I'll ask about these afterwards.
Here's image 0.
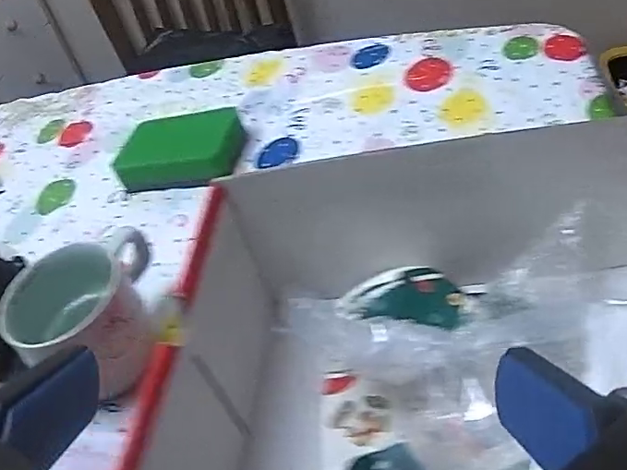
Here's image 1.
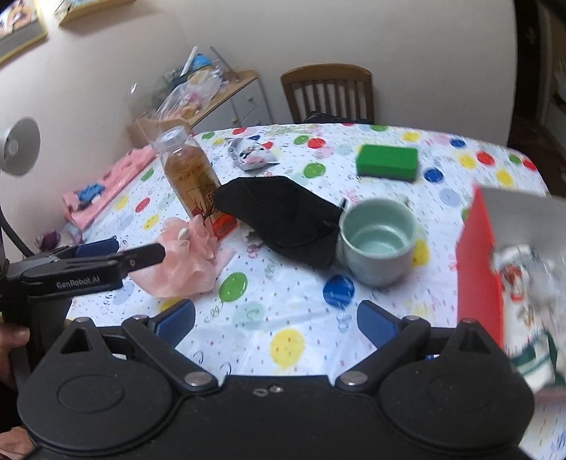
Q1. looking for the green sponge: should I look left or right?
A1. Right

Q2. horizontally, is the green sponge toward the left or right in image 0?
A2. Left

